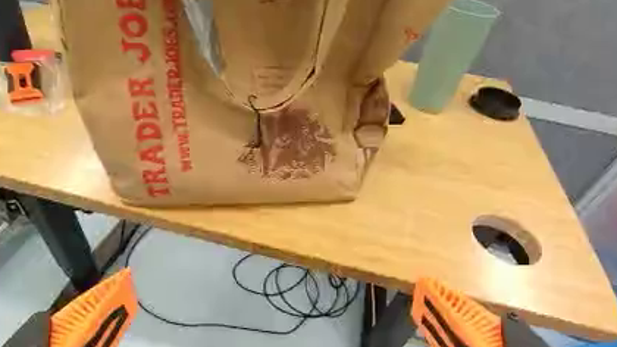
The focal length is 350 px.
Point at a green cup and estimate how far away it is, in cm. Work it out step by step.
Pixel: (457, 37)
Edges: (426, 42), (469, 65)
Span in the image = √((469 - 426)² + (65 - 42)²) = 49 px
Actual span ≈ 7.7 cm
Depth = focal length · actual span / span in the image = 350 · 7.7 / 49 = 55.0 cm
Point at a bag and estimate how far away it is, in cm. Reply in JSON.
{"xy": [238, 0], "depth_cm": 31.2}
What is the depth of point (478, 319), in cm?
13.9
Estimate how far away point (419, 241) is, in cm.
40.9
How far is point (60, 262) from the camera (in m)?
0.916
